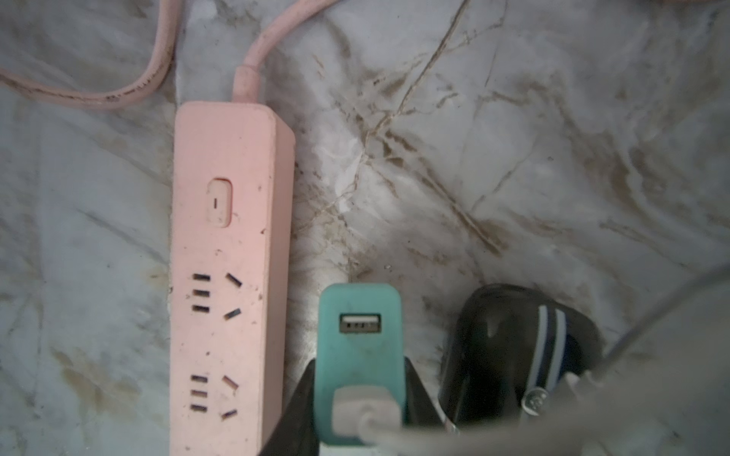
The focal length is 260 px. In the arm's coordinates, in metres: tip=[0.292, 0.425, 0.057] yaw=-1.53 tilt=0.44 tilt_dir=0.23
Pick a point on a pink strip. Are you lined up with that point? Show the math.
Pink strip: pixel (233, 276)
Spot straight below the gripper: (360, 372)
Gap right in the picture ≈ -0.054 m
Gap up in the picture ≈ 0.030 m
Picture right, in the arm's axes = (cos(yaw), sin(yaw)) = (cos(-1.53), sin(-1.53)) = (0.041, -0.999)
Picture up, in the arm's axes = (-sin(yaw), cos(yaw)) = (0.999, 0.041)
Move = gap right × picture right + gap up × picture up = -0.054 × (0.041, -0.999) + 0.030 × (0.999, 0.041) = (0.028, 0.055) m
Target = tip + move = (0.292, 0.425) + (0.028, 0.055) = (0.320, 0.480) m
Distance to move = √(0.028² + 0.055²) = 0.062 m
Lined up (within 0.02 m)? 0.062 ≥ 0.02, so no
